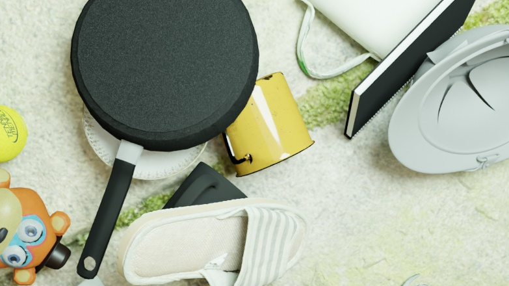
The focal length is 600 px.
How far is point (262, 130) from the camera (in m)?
0.643
